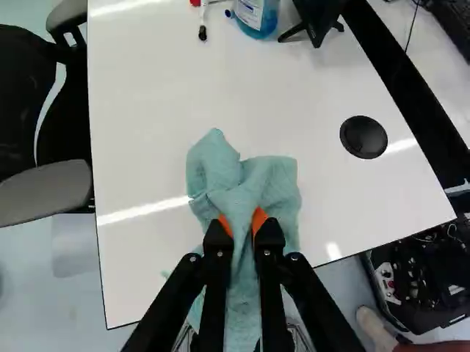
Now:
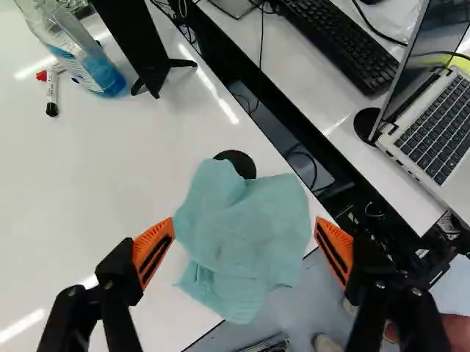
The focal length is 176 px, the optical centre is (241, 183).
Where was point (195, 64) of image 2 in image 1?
[342, 30]
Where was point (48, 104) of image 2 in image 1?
[202, 27]
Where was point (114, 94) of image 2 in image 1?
[263, 37]
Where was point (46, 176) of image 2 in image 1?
[191, 91]
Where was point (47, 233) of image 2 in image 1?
[186, 140]
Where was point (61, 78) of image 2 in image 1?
[213, 8]
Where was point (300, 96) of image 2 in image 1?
[440, 88]
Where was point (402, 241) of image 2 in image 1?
[441, 272]
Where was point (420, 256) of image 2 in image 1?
[452, 292]
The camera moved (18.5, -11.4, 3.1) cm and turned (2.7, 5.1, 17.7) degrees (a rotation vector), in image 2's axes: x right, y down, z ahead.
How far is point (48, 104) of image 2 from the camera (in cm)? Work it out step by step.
Same point in image 1: (202, 27)
Lens distortion: too large to triangulate
Depth ≈ 35.2 cm
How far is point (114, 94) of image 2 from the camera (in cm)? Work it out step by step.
Same point in image 1: (263, 37)
Lens distortion: small
With the camera's turn undone = (263, 37) rotated by (-2.7, -5.1, -17.7) degrees = (204, 52)
Shift in x = 204 − 114 = 90 px
Pixels from centre = 204 − 241 = -37 px
Depth = (focal length × move right − pixels from centre × move ahead) / shift = (176 × 18.5 − (-37) × 3.1) / 90 = (3256 − (-114.7)) / 90 = 3370.7 / 90 = 37.5 cm
